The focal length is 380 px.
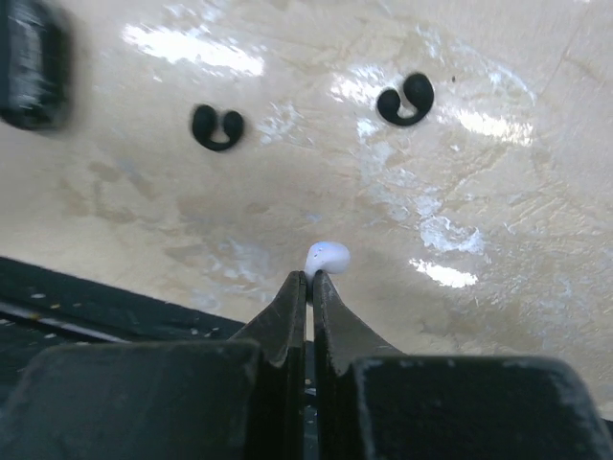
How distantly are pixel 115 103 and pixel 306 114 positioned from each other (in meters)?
0.105

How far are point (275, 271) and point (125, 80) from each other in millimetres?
131

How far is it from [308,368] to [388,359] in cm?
7.4

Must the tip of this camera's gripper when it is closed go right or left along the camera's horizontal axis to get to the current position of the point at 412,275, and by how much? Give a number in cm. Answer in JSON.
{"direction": "right", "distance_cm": 5.5}

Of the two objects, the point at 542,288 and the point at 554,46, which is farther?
the point at 542,288

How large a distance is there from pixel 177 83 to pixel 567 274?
0.231m

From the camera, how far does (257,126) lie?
0.198 metres

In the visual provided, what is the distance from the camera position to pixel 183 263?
217mm

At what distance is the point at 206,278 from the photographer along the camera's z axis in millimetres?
218

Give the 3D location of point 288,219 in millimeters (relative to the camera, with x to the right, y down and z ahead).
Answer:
(-14, -9, 206)

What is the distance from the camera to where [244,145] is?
7.90 inches

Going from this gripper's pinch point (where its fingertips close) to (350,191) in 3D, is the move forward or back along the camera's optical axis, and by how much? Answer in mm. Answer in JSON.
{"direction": "forward", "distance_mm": 51}

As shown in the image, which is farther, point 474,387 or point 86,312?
point 86,312

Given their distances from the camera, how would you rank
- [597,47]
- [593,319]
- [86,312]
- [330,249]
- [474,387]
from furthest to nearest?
1. [86,312]
2. [593,319]
3. [597,47]
4. [330,249]
5. [474,387]

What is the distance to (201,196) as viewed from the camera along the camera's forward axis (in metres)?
0.208

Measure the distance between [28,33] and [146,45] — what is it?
0.051m

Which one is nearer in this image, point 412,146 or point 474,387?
point 474,387

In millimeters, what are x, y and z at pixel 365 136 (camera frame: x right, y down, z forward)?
(26, -51, 194)

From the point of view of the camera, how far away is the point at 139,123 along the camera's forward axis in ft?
0.667

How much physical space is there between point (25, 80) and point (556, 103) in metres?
0.259

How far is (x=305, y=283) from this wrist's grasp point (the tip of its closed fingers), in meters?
0.018

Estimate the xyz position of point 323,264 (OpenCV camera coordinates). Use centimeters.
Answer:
(0.3, 1.1, 14.3)

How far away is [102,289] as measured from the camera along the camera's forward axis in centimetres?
22.6

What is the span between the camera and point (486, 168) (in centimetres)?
19.2

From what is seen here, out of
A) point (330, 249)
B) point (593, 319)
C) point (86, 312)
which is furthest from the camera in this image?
point (86, 312)

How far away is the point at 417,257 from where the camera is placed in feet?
0.670

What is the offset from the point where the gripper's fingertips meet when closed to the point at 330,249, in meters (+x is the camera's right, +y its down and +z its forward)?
(0.008, -0.013, -0.004)
